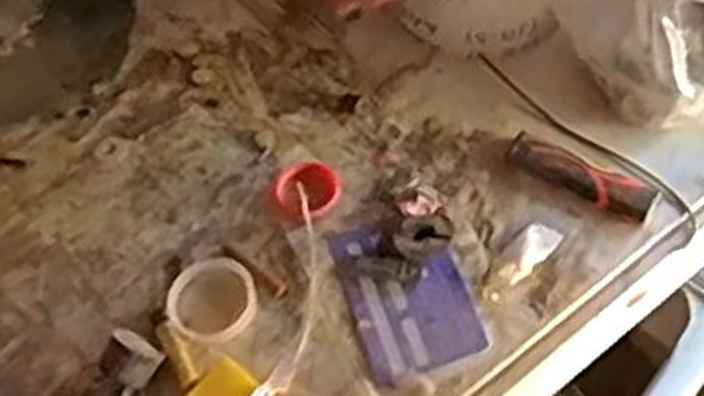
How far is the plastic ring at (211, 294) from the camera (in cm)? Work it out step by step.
Opposite edges: (163, 305), (258, 305)
Real size ≈ 4.6 cm
Apparent size = 258 - 163 = 95 px
Focal length ≈ 1000 px
Distance = focal length · real size / apparent size = 1000 · 4.6 / 95 = 48.4 cm
